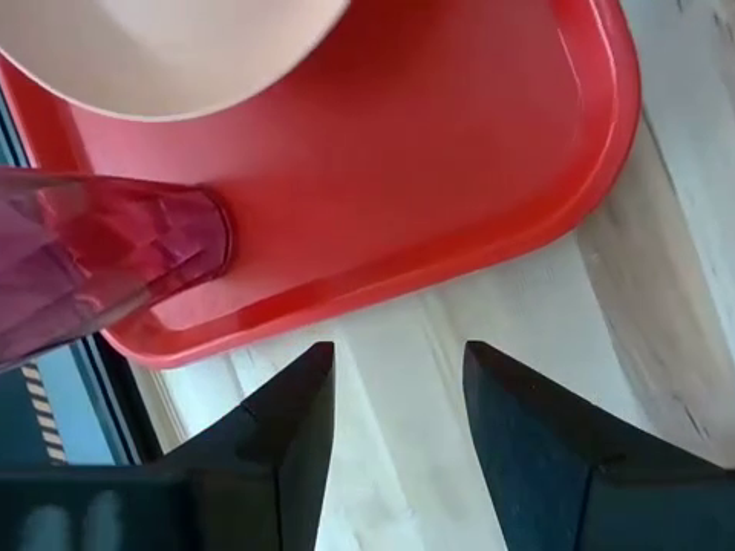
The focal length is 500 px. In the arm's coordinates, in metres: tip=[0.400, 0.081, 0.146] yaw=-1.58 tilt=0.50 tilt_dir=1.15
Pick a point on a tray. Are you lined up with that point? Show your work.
Tray: pixel (429, 150)
Where the gripper would land: (522, 276)
Error right in the picture ≈ -0.048 m
Error up in the picture ≈ 0.062 m
Picture right, in the arm's axes = (cos(yaw), sin(yaw)) = (cos(-1.58), sin(-1.58)) = (-0.009, -1.000)
Picture up, in the arm's axes = (-sin(yaw), cos(yaw)) = (1.000, -0.009)
Move = error right × picture right + error up × picture up = -0.048 × (-0.009, -1.000) + 0.062 × (1.000, -0.009) = (0.062, 0.047) m
Goal = tip + move = (0.400, 0.081) + (0.062, 0.047) = (0.462, 0.128) m
Length of the move = √(0.062² + 0.047²) = 0.078 m
Lined up (within 0.02 m)? 0.078 ≥ 0.02, so no
